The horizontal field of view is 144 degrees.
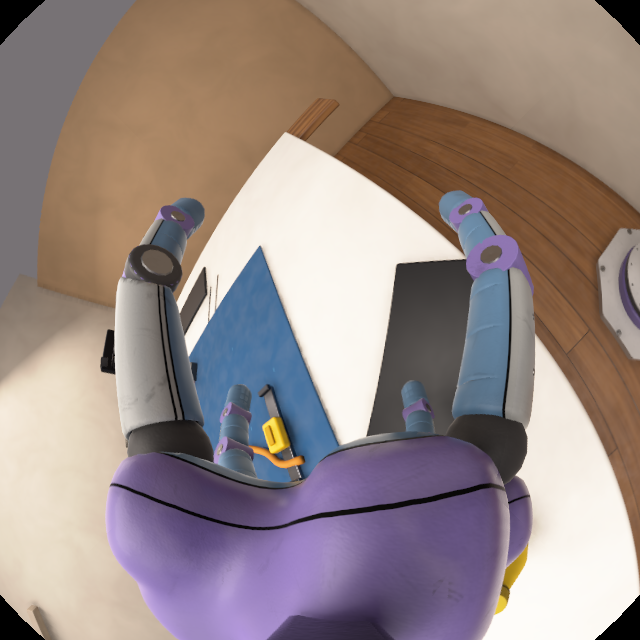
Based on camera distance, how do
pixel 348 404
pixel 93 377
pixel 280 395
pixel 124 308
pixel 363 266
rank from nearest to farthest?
pixel 124 308 < pixel 348 404 < pixel 363 266 < pixel 280 395 < pixel 93 377

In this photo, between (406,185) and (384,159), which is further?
(384,159)

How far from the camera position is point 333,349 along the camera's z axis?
415mm

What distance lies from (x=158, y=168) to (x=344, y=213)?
1.78 metres

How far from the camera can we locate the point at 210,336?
0.77 metres

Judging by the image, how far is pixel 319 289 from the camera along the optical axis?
1.544 feet

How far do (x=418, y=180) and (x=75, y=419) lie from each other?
2862 millimetres

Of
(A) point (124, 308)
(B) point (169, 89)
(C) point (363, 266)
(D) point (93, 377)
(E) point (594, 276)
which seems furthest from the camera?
(D) point (93, 377)

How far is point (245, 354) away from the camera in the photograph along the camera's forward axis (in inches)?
23.19

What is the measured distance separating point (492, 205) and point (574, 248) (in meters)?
0.44

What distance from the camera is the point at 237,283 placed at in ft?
2.33

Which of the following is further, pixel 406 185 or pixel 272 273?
pixel 406 185

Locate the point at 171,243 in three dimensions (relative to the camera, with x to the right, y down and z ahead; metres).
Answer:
(-0.059, -0.031, 0.086)

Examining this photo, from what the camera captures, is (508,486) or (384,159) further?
(384,159)

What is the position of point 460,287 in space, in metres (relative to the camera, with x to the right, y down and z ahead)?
(0.173, -0.040, 0.279)

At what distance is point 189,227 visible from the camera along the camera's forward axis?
103mm

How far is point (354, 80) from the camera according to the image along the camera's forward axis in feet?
4.39

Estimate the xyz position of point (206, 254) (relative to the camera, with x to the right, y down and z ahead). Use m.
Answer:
(-0.515, -0.297, 1.049)

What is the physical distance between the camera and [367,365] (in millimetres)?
363

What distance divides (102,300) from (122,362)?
285.6cm

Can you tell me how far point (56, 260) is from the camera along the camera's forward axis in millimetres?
1366

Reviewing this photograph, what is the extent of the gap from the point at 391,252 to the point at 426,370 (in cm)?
18.9

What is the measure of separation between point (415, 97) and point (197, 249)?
2.23 m
